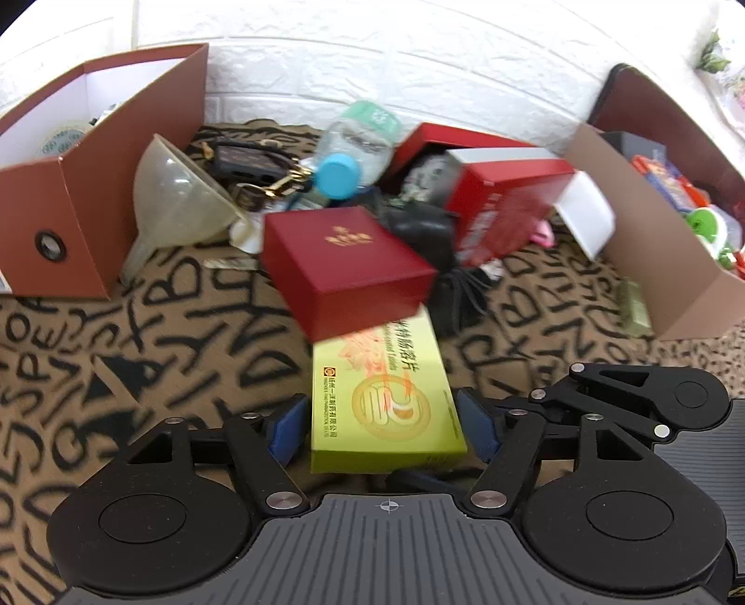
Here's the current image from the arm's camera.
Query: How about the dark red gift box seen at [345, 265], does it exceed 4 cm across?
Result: Yes.
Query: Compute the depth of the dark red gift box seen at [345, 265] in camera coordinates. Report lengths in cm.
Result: 15.8
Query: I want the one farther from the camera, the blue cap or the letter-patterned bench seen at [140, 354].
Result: blue cap
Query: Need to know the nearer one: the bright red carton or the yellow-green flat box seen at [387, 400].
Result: yellow-green flat box
